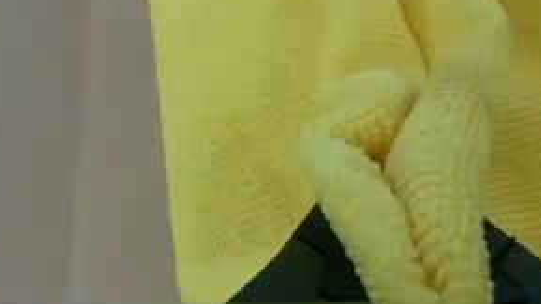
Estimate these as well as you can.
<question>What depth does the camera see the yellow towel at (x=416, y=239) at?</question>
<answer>In this image, the depth of the yellow towel at (x=416, y=239) is roughly 7.7 cm.</answer>
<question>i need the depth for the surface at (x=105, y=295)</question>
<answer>The depth of the surface at (x=105, y=295) is 17.2 cm.</answer>
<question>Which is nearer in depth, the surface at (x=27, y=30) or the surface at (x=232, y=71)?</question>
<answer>Of the surface at (x=27, y=30) and the surface at (x=232, y=71), the one in front from the camera's view is the surface at (x=232, y=71).</answer>
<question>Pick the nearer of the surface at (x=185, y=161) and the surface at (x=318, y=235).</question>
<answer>The nearer to the camera, of the surface at (x=185, y=161) and the surface at (x=318, y=235), is the surface at (x=318, y=235).</answer>
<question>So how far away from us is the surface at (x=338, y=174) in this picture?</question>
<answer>The surface at (x=338, y=174) is at a depth of 8.8 cm.</answer>
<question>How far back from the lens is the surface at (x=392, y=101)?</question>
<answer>From where the picture was taken, the surface at (x=392, y=101) is about 10.3 cm away.</answer>
